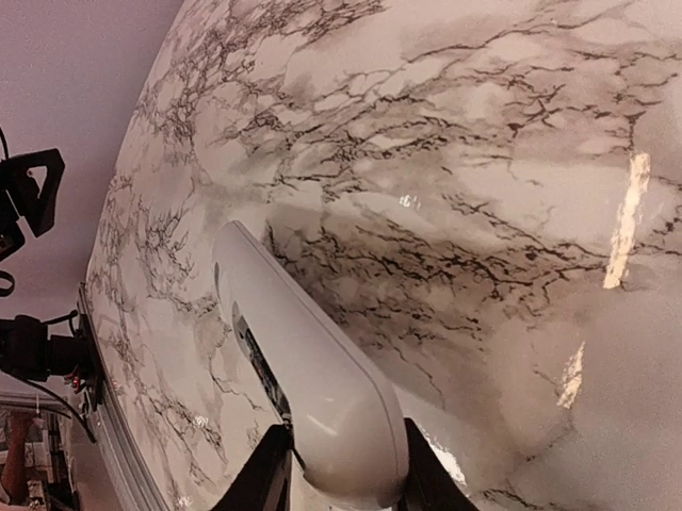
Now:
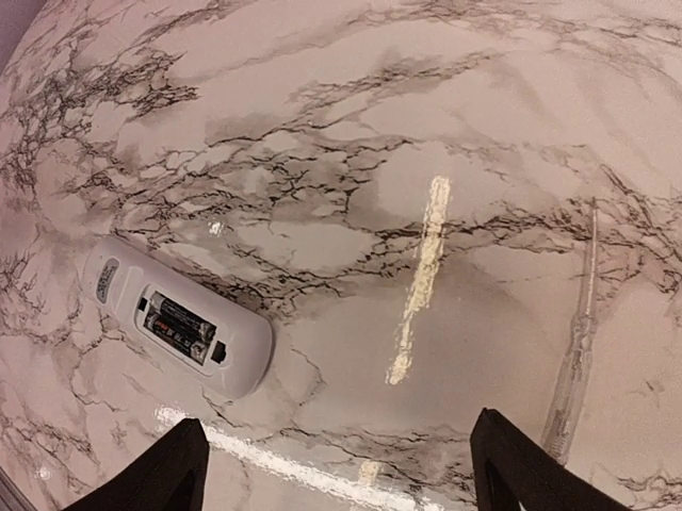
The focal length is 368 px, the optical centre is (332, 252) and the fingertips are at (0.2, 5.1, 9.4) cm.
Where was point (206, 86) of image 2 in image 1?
out of view
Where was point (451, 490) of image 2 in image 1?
out of view
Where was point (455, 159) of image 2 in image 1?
out of view
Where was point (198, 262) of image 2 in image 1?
[395, 220]
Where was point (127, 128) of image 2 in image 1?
[296, 58]
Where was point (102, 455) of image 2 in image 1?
[232, 454]
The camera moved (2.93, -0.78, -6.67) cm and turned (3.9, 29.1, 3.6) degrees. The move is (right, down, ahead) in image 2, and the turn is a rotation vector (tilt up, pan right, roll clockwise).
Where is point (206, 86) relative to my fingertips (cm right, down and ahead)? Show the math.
Same point in image 1: out of view, so can't triangulate
Depth by eye: about 22.9 cm
Right of the camera: about -8.9 cm
Down from the camera: about -11.6 cm
From the fingertips = (right, down, depth) - fingertips = (-8.9, -11.6, 22.9) - (0.2, 5.1, 9.4) = (-9.1, -16.7, 13.5) cm
Between the fingers? no
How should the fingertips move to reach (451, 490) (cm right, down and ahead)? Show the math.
Same point in image 1: out of view, so can't triangulate
Depth by eye: about 14.2 cm
Right of the camera: about 5.6 cm
Down from the camera: about 11.2 cm
From the fingertips = (right, down, depth) - fingertips = (5.6, 11.2, 14.2) - (0.2, 5.1, 9.4) = (5.4, 6.1, 4.8) cm
Between the fingers? no
